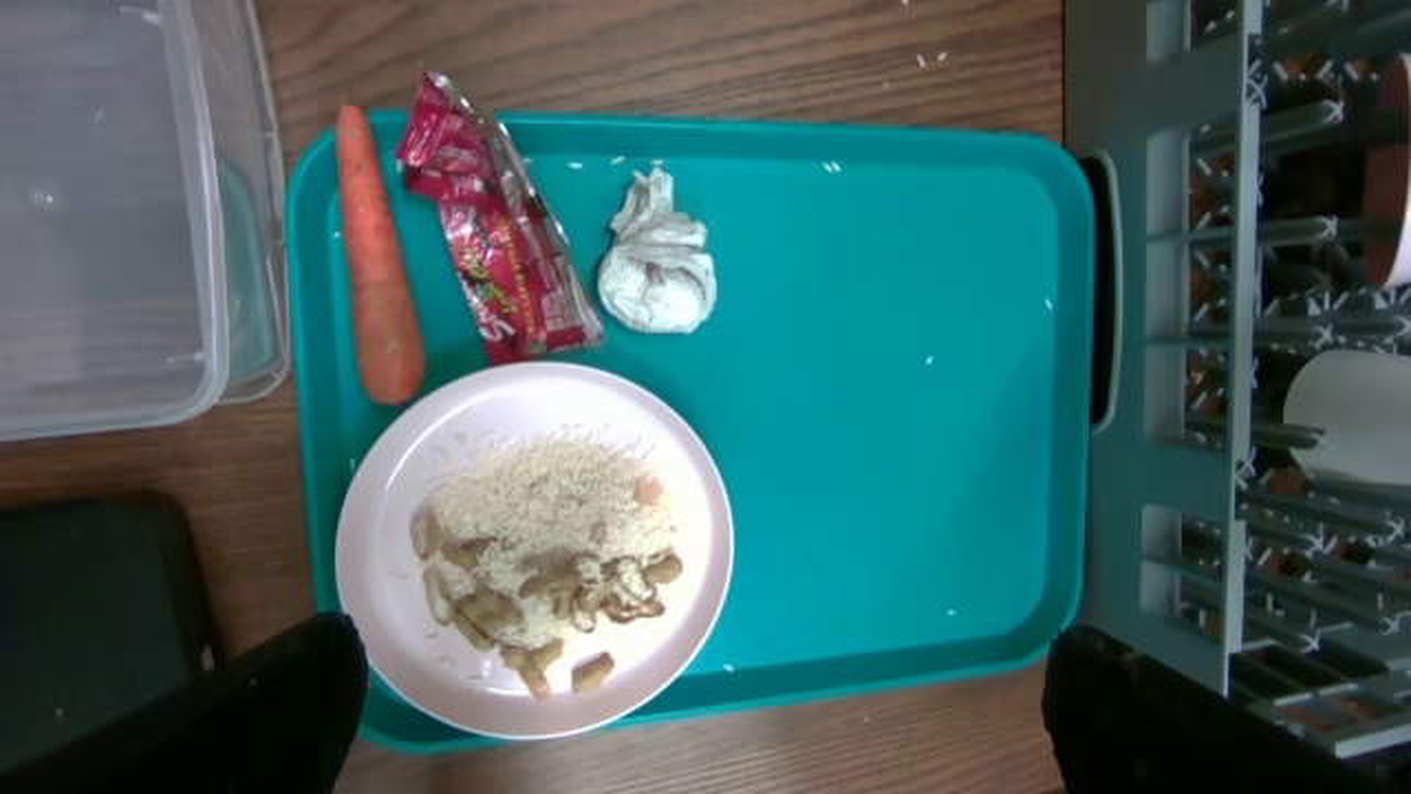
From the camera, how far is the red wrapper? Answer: 11.7 in
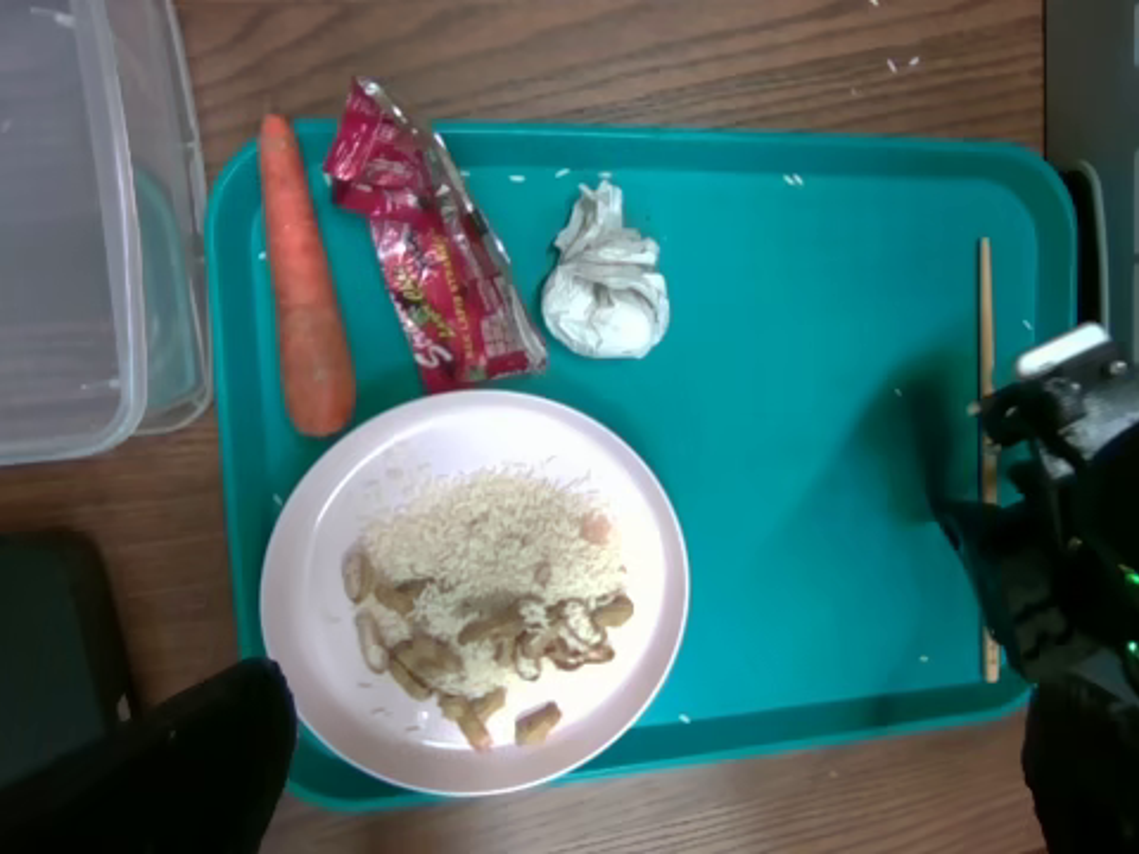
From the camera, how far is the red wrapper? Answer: 11.7 in
